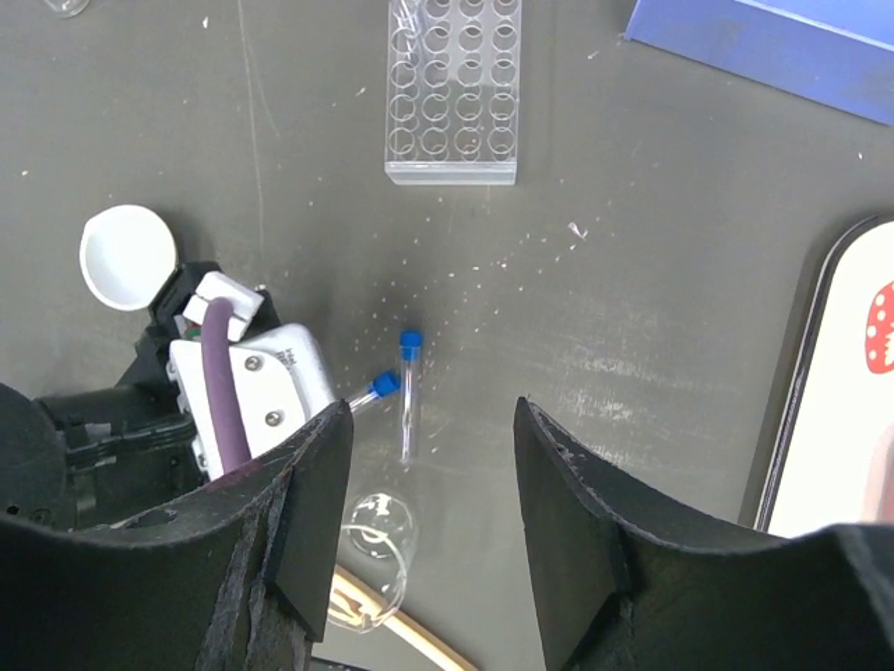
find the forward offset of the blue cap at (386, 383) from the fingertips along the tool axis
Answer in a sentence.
Only counting the approach direction, the blue cap at (386, 383) is forward of the fingertip plane by 0.120 m.
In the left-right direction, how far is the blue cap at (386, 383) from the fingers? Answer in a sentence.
The side-to-side move that centers the gripper on the blue cap at (386, 383) is 0.034 m to the left.
